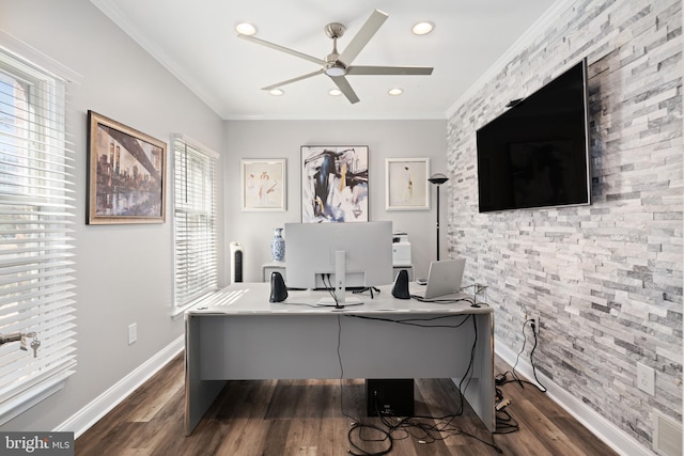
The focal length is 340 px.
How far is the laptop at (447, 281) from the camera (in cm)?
210.9
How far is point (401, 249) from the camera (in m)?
3.912
